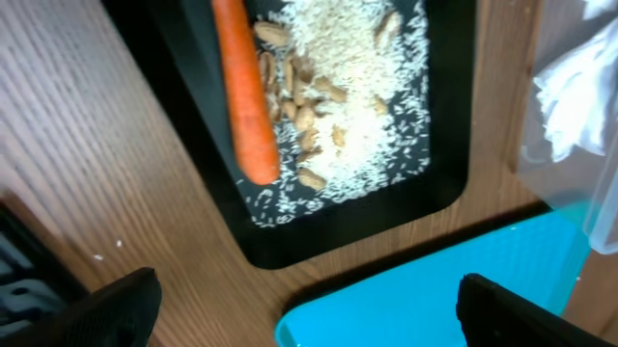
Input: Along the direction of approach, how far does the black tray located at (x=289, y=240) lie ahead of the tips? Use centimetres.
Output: Roughly 14.8 centimetres
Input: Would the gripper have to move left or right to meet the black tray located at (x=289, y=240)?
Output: Left
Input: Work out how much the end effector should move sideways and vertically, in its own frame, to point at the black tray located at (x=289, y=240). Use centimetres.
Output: Left 1.8 centimetres, down 9.8 centimetres
